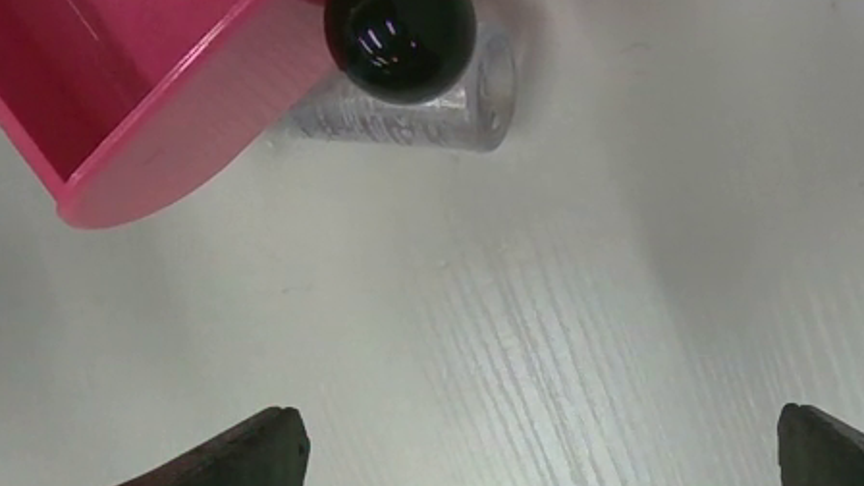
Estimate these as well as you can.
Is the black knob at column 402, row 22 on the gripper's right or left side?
left
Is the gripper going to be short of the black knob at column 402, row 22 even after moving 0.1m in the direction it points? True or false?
false
